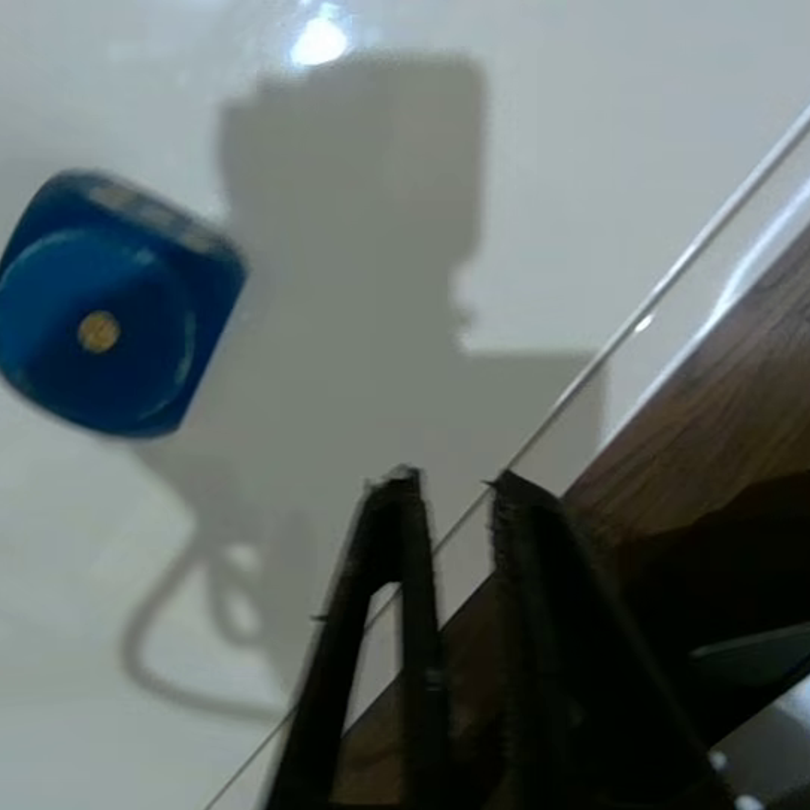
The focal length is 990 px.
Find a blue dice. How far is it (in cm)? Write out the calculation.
Location: (120, 276)
Endpoints: (2, 259), (211, 353)
Size in pixels = sqrt((211 - 2)**2 + (353 - 259)**2) = 229 px
Physical size ~ 5.0 cm
Distance from the camera = focal length * physical size / size in pixels = 990 * 5.0 / 229 = 21.6 cm
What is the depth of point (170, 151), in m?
0.255
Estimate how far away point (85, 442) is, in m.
0.284
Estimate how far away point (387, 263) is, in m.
0.269
